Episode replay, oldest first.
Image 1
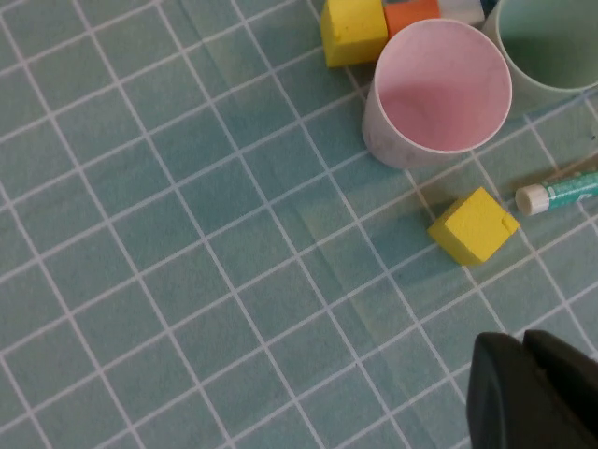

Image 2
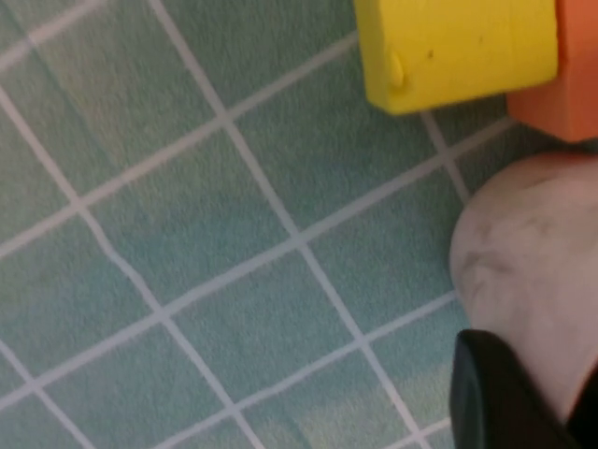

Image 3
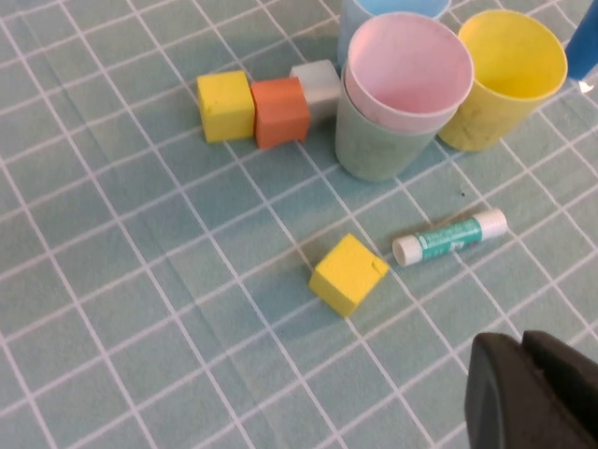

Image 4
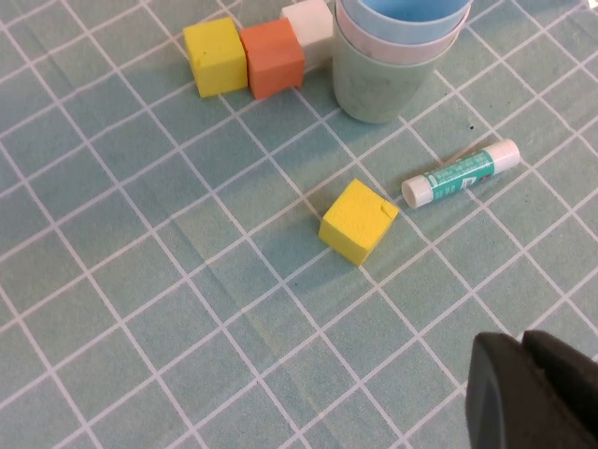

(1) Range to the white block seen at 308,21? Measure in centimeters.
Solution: 41 cm.
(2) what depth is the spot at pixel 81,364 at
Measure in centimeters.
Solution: 35 cm.
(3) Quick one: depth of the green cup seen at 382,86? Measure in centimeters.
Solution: 36 cm.
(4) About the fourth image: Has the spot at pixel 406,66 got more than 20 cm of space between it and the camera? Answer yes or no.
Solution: Yes.
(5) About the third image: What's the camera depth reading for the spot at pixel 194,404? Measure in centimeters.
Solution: 35 cm.
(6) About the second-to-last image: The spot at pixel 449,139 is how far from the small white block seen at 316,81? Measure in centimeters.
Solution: 11 cm.
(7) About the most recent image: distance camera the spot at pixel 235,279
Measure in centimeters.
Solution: 37 cm.
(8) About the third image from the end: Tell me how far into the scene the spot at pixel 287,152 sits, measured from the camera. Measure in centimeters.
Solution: 17 cm.
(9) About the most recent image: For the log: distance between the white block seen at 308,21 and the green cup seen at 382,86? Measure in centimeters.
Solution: 9 cm.
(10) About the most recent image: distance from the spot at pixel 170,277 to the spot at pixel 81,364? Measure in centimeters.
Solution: 7 cm.
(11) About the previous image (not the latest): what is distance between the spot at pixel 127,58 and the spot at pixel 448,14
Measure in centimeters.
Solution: 28 cm.
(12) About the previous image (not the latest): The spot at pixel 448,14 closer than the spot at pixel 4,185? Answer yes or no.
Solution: No.
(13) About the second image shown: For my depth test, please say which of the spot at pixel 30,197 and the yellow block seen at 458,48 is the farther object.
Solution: The spot at pixel 30,197.
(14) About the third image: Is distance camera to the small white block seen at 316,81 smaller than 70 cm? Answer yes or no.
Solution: Yes.
